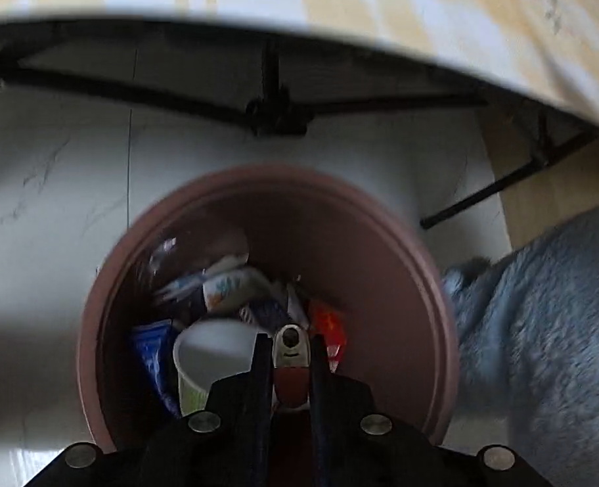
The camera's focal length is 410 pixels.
1. What's the depth to the surface at <141, 4>? A rough figure will do.
8 centimetres
2. What's the spatial distance between the surface at <201, 29> and the surface at <239, 318>? A rough figure will do.
25 centimetres
3. I need the actual distance from the surface at <303, 133> to the surface at <141, 4>, not the on-screen one. A rough figure will do.
25 centimetres
